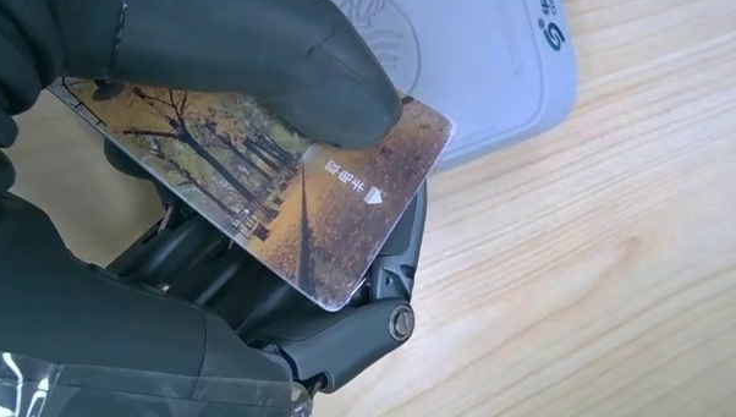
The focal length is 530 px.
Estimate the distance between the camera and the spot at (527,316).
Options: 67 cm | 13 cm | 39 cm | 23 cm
23 cm
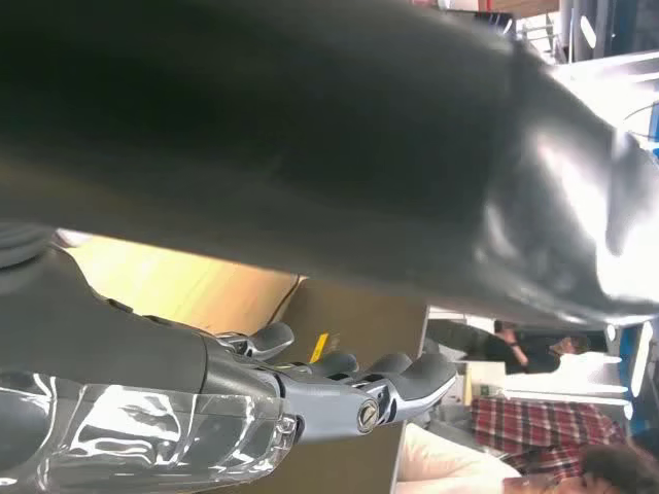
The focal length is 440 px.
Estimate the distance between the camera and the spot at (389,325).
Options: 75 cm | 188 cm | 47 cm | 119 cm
47 cm
